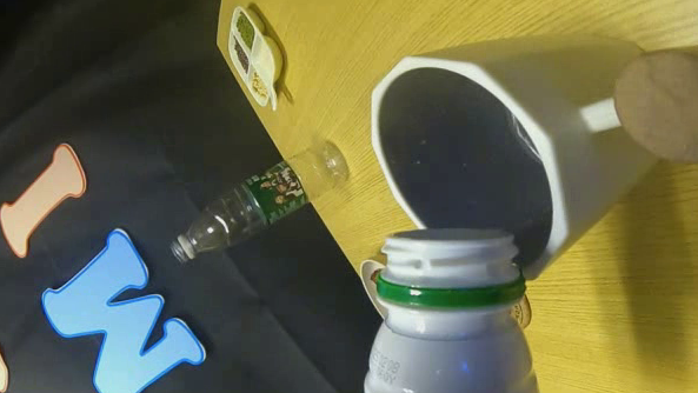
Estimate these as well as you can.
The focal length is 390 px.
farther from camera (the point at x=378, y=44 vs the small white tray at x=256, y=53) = The small white tray at x=256, y=53.
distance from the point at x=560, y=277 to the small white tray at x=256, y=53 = 46 cm.
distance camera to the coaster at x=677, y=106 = 6 cm.
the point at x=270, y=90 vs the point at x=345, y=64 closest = The point at x=345, y=64.
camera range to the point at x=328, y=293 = 75 cm.
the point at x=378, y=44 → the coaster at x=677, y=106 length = 27 cm.
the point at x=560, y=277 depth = 26 cm.
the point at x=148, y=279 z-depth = 73 cm.
